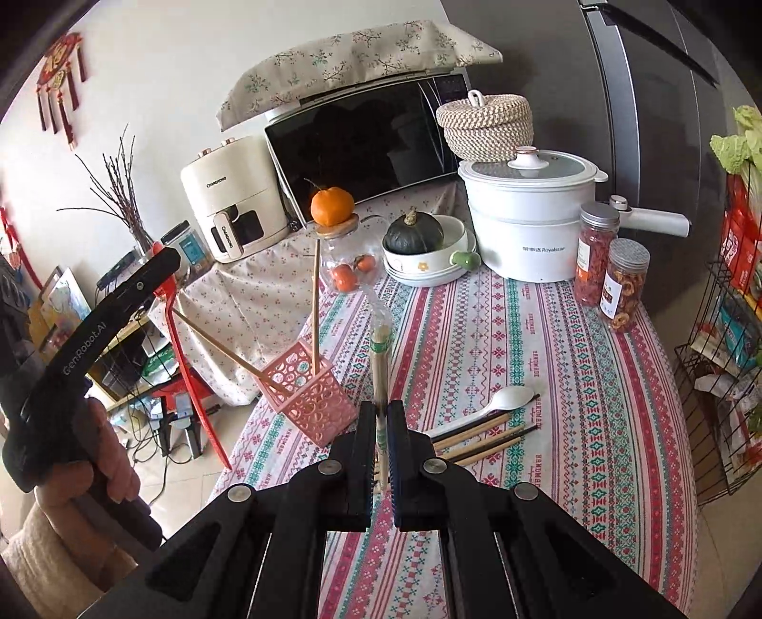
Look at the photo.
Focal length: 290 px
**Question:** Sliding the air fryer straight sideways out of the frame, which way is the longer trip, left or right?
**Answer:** right

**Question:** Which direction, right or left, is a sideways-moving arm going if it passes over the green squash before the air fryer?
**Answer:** left

